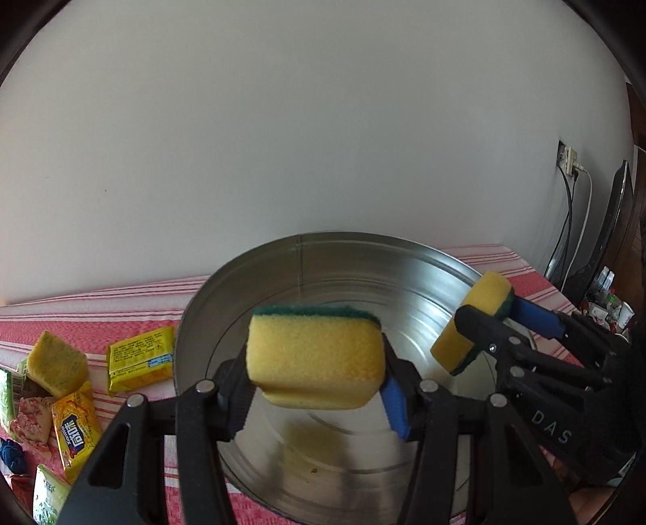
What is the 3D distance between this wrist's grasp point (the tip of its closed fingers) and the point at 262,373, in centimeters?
5.0

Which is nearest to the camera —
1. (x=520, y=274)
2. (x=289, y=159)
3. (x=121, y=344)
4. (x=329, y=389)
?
(x=329, y=389)

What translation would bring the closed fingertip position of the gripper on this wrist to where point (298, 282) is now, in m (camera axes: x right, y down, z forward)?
(-0.019, -0.027, 0.133)

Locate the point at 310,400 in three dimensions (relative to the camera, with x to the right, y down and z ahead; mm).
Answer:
(-3, 53, 97)

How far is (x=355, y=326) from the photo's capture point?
0.296 ft

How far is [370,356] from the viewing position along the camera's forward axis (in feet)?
0.279

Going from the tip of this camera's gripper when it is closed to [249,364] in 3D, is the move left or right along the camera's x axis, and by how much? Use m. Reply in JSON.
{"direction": "left", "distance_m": 0.025}

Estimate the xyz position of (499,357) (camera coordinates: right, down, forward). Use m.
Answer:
(0.086, 0.039, 0.090)

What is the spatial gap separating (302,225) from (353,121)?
5.68 inches

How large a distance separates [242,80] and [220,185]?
0.124 m

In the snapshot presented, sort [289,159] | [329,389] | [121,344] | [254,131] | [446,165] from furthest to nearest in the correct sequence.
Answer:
[446,165] > [289,159] > [254,131] > [121,344] > [329,389]

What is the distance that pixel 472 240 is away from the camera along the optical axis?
1.273 ft

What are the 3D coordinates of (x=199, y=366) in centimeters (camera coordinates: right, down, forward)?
(-8.7, 6.7, 16.1)

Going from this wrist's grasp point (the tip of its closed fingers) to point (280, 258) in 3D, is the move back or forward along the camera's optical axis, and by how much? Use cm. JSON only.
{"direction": "forward", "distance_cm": 12.5}

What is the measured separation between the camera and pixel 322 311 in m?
0.094

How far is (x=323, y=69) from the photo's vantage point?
0.202 m

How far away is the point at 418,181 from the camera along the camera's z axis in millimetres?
304

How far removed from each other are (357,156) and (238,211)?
6.14 inches

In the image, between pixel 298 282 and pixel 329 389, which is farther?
pixel 298 282

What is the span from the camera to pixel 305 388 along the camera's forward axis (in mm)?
86

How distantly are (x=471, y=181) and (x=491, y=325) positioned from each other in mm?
313

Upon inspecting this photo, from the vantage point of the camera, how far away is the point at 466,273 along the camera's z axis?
0.216 meters

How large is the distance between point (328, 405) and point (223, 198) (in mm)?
248

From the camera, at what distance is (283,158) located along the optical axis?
25.6 centimetres

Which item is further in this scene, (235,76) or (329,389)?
(235,76)

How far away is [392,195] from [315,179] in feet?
0.353
